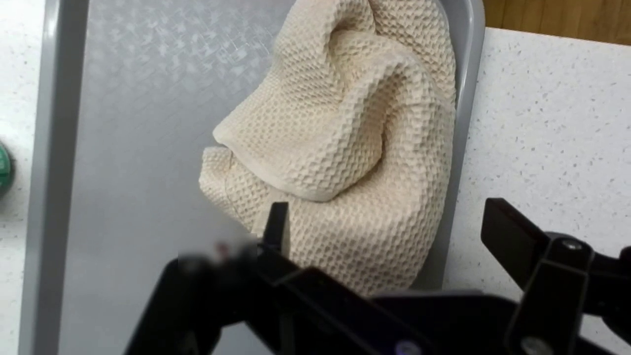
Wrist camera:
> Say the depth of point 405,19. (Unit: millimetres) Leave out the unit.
214
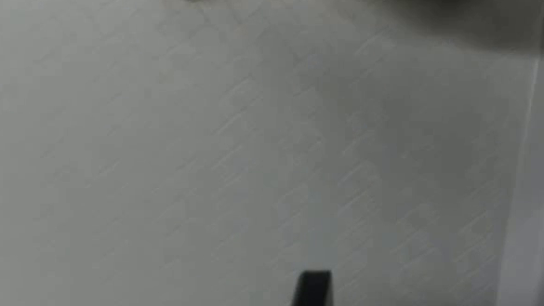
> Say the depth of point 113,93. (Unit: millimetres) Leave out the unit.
259
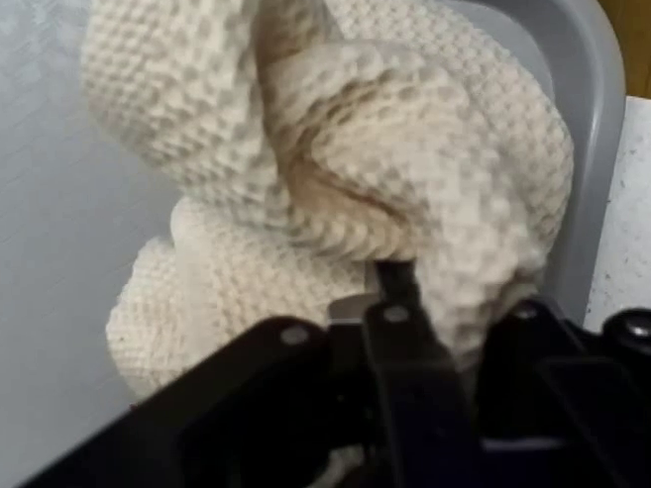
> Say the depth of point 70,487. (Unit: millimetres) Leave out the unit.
87
